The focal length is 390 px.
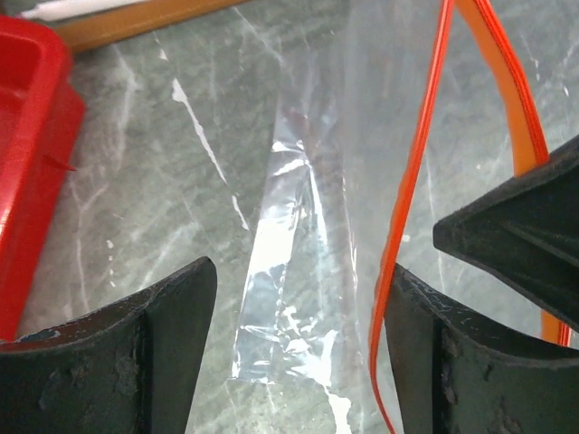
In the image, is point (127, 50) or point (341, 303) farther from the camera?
point (127, 50)

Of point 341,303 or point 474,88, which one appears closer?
point 341,303

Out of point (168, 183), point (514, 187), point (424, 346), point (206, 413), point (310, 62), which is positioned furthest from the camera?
point (310, 62)

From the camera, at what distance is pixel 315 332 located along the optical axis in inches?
12.14

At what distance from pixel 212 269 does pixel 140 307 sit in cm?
5.2

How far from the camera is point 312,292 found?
314 millimetres

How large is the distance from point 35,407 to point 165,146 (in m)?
0.288

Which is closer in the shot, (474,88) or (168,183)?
(168,183)

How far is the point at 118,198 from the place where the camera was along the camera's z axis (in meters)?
0.315

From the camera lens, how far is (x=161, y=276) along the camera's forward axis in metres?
0.307

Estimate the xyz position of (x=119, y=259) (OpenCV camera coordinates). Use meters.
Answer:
(-0.130, 0.033, 0.307)

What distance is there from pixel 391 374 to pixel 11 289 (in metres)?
0.281

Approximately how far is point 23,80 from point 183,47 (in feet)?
0.402

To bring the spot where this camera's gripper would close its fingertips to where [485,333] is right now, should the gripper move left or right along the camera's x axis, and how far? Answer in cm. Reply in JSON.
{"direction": "right", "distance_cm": 3.7}

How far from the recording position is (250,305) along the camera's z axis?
1.012ft

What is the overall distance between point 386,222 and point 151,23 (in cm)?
25.3

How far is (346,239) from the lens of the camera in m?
0.323

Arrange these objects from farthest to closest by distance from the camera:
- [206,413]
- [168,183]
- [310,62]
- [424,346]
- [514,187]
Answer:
[310,62] > [168,183] > [206,413] > [514,187] > [424,346]

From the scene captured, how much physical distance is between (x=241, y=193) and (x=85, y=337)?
0.253m

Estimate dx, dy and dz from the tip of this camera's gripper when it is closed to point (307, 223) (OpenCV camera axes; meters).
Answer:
(0.012, -0.013, 0.174)

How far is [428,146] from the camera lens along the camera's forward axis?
34.3 centimetres

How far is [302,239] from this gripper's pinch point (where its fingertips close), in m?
0.171

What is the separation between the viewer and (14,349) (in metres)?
0.063

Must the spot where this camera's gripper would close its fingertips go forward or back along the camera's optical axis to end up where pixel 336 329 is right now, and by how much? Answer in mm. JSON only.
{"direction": "forward", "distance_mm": 161}

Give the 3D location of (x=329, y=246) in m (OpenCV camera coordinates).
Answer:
(0.034, 0.024, 0.321)

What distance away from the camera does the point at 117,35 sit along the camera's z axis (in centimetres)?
31.9

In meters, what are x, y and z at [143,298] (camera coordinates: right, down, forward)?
(-0.037, 0.021, 0.102)
